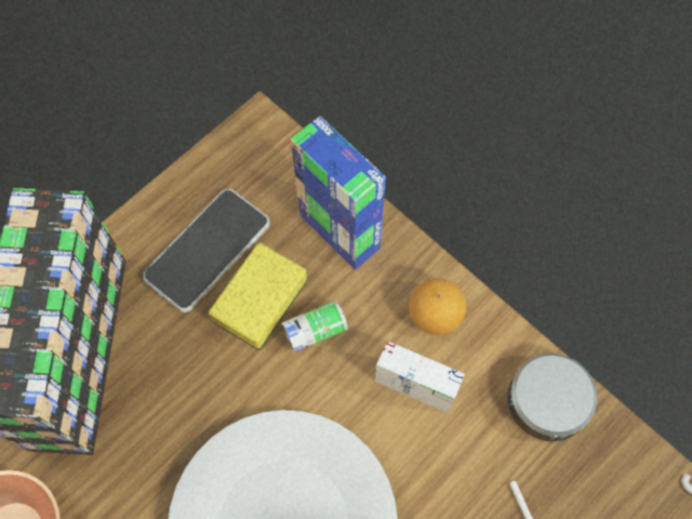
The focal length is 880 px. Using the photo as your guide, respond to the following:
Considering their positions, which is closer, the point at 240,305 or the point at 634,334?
the point at 240,305

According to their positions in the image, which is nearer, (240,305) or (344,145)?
(344,145)

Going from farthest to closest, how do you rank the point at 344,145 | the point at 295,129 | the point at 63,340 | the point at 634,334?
the point at 634,334
the point at 295,129
the point at 344,145
the point at 63,340

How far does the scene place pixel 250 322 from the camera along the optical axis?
0.915m

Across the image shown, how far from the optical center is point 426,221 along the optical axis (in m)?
2.028

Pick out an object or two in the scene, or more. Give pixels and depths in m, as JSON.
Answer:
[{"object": "sponge", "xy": [258, 295], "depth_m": 0.926}, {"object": "battery", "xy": [315, 325], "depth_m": 0.913}, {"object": "phone", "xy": [205, 250], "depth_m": 0.973}, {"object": "box", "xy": [417, 376], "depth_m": 0.858}]

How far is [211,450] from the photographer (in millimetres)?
880

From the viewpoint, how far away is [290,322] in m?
0.917

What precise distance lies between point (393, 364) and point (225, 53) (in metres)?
1.524

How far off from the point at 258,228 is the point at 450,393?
287 mm

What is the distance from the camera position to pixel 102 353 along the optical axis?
0.906 metres

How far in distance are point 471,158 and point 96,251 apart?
4.447ft

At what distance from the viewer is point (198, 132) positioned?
212.4 centimetres

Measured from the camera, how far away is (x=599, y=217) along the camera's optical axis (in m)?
2.028

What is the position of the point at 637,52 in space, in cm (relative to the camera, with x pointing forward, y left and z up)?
(220.4, -72.6, 51.6)

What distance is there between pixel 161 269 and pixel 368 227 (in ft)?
0.780

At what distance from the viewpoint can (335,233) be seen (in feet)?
3.062

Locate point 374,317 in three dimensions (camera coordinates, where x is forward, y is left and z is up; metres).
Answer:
(0.950, -0.031, -0.062)
